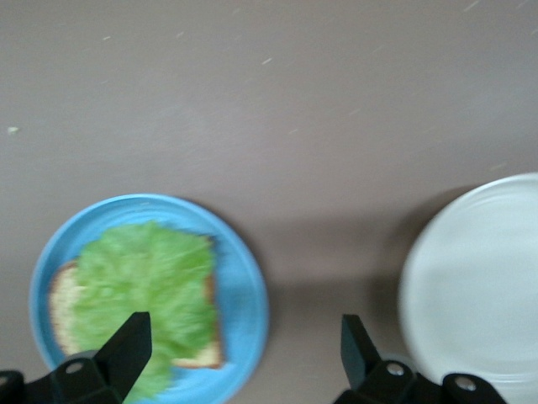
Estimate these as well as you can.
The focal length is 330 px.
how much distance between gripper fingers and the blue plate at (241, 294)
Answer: 10.5 centimeters away.
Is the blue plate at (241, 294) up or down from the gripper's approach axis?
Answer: Shift down.
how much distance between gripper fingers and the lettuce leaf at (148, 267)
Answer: 12.2 centimeters away.
